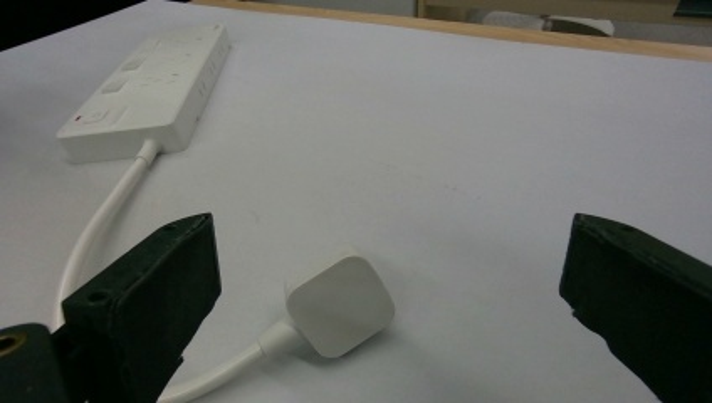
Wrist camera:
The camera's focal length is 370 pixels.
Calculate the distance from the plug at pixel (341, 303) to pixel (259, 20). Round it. 0.46 metres.
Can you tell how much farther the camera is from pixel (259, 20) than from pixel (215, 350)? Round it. 0.33 metres.
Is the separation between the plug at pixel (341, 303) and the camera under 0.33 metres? Yes.
